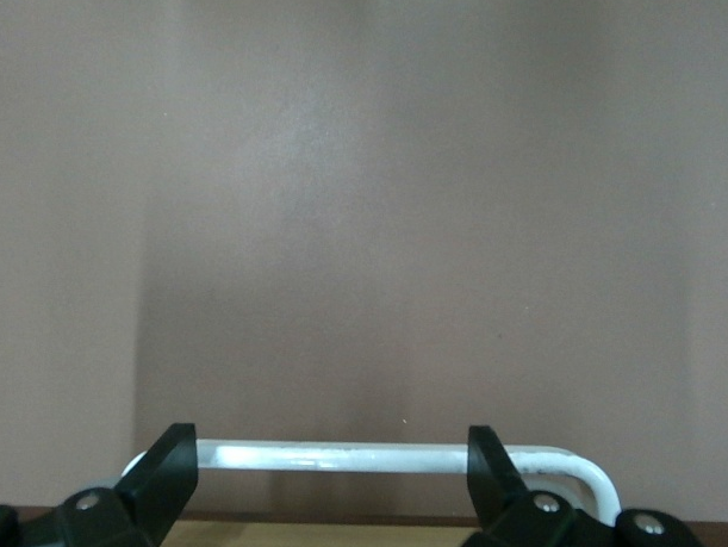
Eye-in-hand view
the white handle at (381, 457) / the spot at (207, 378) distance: 165 mm
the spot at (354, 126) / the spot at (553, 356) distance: 192 mm
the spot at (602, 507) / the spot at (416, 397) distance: 134 mm
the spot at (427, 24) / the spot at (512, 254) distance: 160 mm
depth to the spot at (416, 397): 287 mm
